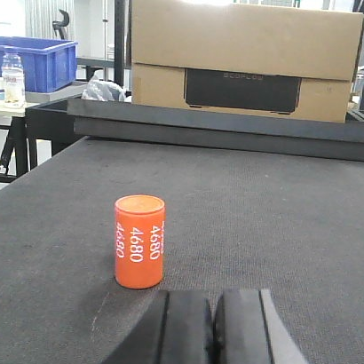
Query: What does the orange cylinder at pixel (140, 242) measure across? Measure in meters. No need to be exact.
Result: 0.04 m
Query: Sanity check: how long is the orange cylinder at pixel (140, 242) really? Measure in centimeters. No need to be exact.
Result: 9 cm
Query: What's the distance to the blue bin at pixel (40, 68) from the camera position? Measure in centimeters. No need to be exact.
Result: 148 cm
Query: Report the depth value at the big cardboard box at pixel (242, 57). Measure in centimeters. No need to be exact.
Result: 88 cm
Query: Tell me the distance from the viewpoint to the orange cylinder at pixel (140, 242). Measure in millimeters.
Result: 388 mm
